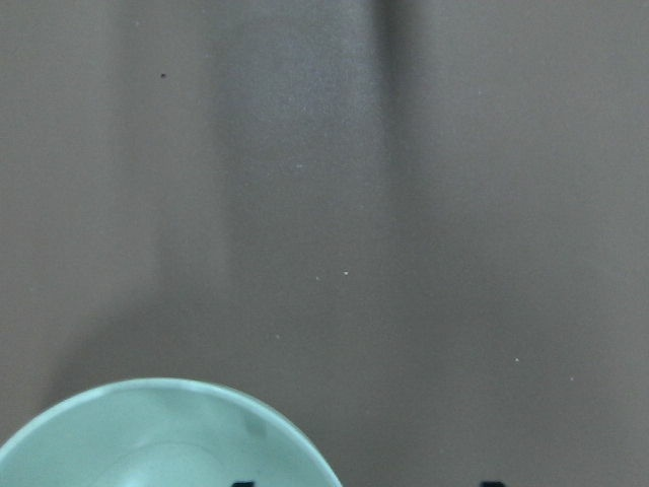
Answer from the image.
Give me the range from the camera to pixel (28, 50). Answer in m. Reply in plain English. The range from the camera to pixel (28, 50) is 0.223 m.
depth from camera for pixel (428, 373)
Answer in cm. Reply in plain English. Along the camera's viewing axis, pixel (428, 373) is 20.4 cm out.
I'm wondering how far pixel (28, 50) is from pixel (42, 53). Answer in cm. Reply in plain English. A straight line from pixel (42, 53) to pixel (28, 50) would be 0.7 cm long.
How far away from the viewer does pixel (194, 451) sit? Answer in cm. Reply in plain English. In this image, the depth of pixel (194, 451) is roughly 19.8 cm.
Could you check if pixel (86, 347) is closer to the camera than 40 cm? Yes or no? yes
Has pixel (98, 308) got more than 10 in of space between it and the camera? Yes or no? no
